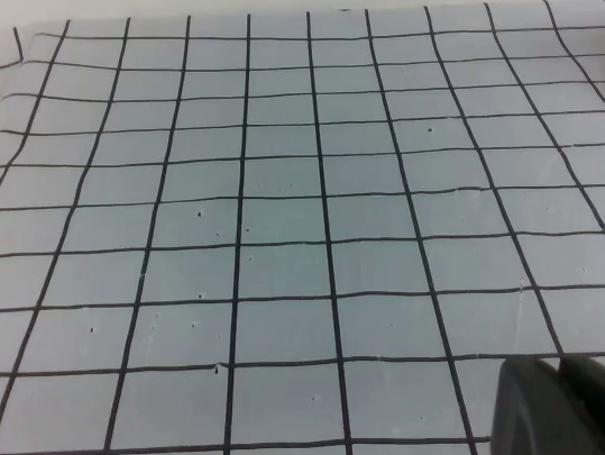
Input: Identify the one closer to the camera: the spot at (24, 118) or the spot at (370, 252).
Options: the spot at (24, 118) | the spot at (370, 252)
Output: the spot at (370, 252)
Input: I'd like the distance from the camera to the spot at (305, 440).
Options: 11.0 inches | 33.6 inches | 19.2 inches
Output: 11.0 inches
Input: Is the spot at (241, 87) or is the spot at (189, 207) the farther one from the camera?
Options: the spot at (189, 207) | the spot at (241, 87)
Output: the spot at (241, 87)
